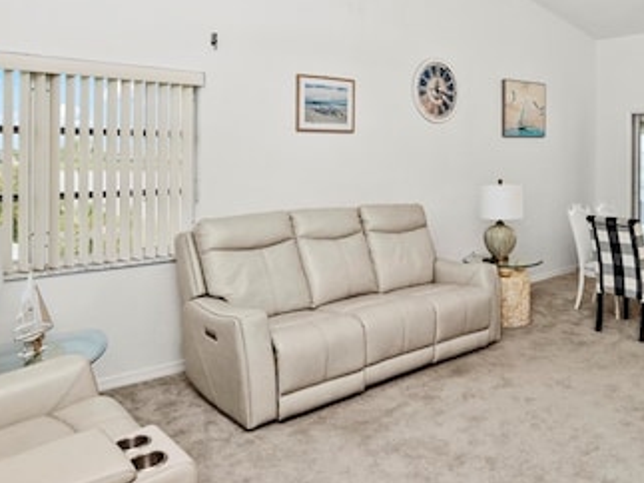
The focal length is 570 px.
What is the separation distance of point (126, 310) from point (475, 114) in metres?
3.54

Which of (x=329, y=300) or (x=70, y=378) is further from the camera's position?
(x=329, y=300)

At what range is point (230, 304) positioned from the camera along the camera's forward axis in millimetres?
3562

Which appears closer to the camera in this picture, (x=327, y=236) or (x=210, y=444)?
(x=210, y=444)

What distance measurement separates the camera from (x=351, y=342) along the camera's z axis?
11.2 ft

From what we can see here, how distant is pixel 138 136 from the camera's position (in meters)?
3.85

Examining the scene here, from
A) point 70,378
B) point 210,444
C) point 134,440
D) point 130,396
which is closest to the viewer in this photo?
point 134,440

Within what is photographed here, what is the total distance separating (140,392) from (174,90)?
1.91 metres

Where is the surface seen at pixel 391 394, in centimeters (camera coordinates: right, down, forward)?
(44, 92, 350)

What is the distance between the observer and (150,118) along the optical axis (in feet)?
12.7

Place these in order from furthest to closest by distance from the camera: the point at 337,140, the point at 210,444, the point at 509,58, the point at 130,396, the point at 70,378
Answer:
the point at 509,58 → the point at 337,140 → the point at 130,396 → the point at 210,444 → the point at 70,378

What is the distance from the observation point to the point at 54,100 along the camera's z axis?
3.61 m

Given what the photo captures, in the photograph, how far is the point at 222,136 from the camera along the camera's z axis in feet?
13.5

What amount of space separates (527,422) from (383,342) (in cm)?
97

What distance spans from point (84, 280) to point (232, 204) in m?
1.02

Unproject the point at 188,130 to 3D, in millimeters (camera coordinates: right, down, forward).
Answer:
(-851, -746, 4011)

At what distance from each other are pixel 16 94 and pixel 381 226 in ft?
7.95

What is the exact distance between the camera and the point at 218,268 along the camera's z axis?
3699 millimetres

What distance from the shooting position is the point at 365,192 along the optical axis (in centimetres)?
481

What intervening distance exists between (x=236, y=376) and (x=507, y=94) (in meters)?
4.10

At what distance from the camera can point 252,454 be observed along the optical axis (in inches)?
116

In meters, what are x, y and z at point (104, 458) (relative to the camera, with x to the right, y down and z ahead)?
(-0.59, 0.60, 1.80)
